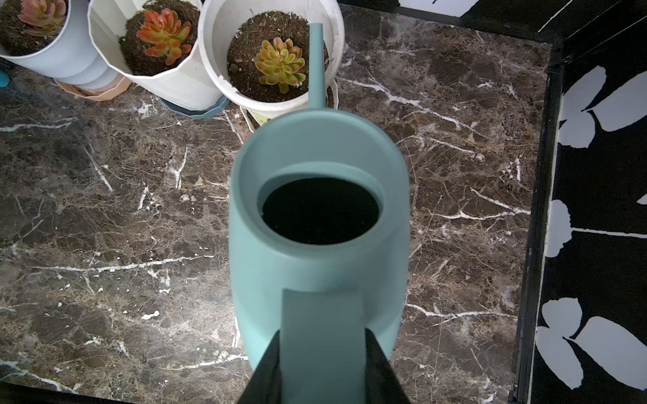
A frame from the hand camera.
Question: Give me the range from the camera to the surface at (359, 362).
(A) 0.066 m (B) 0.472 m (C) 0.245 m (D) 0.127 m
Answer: A

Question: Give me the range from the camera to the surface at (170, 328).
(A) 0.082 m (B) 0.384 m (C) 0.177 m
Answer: B

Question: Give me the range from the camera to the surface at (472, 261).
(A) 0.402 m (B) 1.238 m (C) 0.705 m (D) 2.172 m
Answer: A

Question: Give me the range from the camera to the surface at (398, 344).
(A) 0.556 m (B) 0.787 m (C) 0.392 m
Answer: C

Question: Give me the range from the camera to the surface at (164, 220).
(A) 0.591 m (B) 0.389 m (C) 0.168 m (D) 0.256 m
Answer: B

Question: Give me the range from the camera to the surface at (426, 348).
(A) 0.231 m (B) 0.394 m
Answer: B

